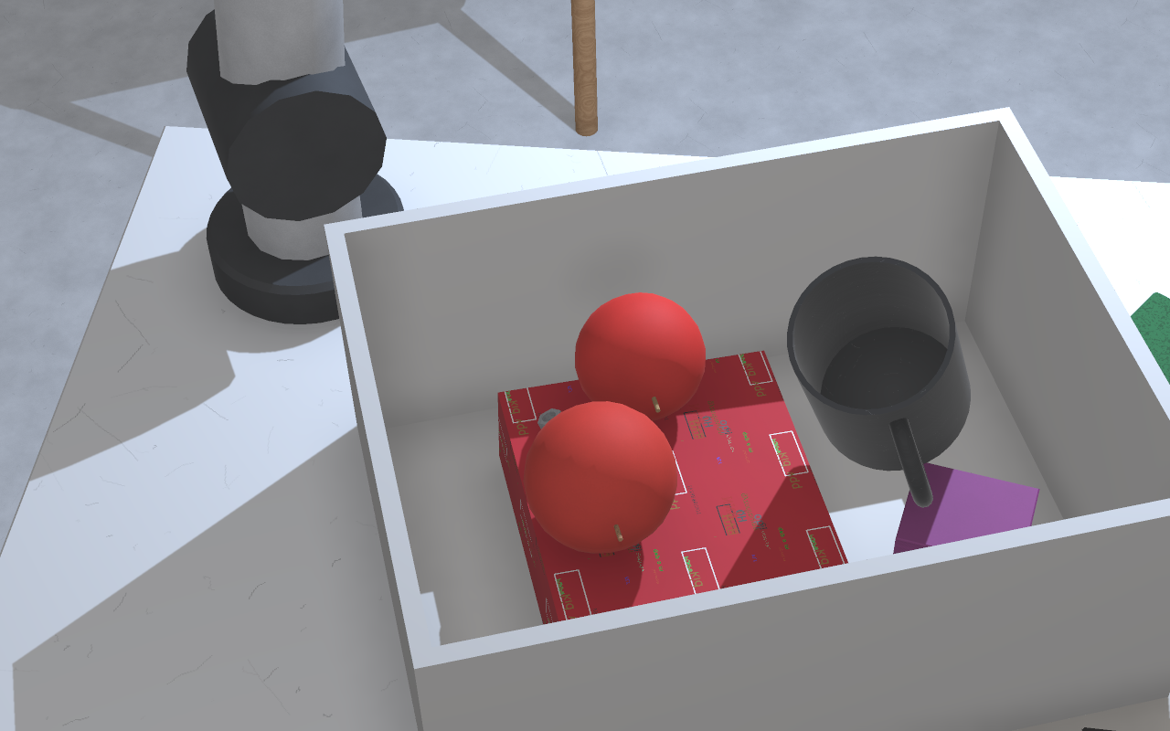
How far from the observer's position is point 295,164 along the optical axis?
118.8 cm

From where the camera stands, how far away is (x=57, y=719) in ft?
3.55

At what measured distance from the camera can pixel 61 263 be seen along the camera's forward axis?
232.9cm

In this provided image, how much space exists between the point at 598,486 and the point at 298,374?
308mm

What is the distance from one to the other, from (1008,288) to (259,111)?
1.485ft

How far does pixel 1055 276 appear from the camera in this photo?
1.10 meters

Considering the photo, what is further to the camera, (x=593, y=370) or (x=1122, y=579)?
(x=593, y=370)

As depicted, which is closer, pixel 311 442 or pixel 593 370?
pixel 593 370

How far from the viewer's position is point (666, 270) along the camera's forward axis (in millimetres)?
1168

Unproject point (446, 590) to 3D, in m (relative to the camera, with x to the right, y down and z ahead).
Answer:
(-0.079, 0.128, 1.130)

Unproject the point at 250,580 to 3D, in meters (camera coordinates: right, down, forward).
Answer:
(-0.193, 0.124, 1.142)

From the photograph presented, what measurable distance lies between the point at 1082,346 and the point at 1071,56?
1.56m

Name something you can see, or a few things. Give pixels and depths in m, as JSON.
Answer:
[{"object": "mug", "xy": [879, 362], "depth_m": 1.095}]

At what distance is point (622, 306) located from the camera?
109.6cm

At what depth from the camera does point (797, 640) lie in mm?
951

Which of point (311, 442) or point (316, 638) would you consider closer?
point (316, 638)

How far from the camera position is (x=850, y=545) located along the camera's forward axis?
1.15 meters

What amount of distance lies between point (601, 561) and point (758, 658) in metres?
0.14
